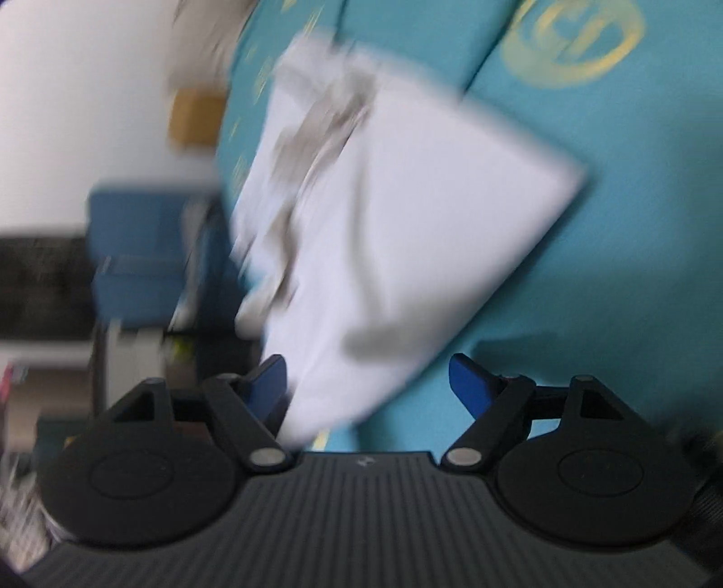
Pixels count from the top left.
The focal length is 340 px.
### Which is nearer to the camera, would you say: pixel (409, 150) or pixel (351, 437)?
Pixel (409, 150).

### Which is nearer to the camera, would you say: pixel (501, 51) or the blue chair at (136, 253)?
Pixel (501, 51).

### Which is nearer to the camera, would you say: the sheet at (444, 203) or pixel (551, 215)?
Pixel (551, 215).

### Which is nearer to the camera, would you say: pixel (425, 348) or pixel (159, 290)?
Pixel (425, 348).

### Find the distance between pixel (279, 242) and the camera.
~292 mm.

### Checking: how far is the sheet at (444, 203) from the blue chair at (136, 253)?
~1499 mm.

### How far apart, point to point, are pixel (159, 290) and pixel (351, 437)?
~1466 mm.

